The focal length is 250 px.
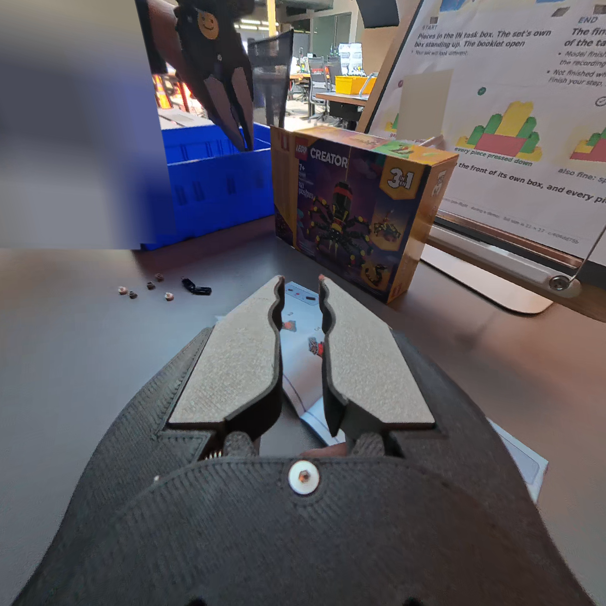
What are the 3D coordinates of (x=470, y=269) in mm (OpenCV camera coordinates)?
(215, -43, 327)

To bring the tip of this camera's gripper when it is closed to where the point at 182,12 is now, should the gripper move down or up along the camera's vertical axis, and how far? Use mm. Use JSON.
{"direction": "up", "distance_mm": 317}

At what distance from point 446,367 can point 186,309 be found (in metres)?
0.260

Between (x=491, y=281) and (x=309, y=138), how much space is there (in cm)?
26.7

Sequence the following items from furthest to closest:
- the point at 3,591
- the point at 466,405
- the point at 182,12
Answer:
the point at 182,12 > the point at 3,591 > the point at 466,405

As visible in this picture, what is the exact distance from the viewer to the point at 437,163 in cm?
18.9

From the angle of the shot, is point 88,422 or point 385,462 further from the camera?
point 88,422

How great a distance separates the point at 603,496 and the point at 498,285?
0.682 feet

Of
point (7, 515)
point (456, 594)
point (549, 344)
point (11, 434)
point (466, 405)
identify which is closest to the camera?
point (456, 594)

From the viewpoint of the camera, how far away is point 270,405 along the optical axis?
7.1cm

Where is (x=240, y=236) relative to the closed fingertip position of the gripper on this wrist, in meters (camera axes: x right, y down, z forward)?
(-0.094, -0.086, 0.231)

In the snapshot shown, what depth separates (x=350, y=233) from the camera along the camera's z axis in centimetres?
26.9

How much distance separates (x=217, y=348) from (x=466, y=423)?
7.5 centimetres

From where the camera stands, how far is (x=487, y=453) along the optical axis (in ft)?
0.190

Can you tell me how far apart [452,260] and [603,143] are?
6.48 inches

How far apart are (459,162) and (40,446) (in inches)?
16.40

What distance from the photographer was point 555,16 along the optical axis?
20.3 centimetres

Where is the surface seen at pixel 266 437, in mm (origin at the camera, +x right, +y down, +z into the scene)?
(-26, 95, 179)

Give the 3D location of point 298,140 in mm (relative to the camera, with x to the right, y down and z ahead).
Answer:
(-4, -169, 264)

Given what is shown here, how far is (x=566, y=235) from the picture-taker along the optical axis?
205 mm

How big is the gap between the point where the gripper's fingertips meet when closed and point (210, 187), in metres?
0.260

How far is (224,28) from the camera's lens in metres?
0.319

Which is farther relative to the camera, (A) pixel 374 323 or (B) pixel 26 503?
(B) pixel 26 503

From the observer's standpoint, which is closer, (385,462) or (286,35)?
(385,462)

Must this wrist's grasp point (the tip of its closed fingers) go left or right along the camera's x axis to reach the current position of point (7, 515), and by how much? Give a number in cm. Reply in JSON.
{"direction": "left", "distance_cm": 17.0}

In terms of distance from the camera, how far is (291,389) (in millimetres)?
187

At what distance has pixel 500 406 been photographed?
0.198 meters
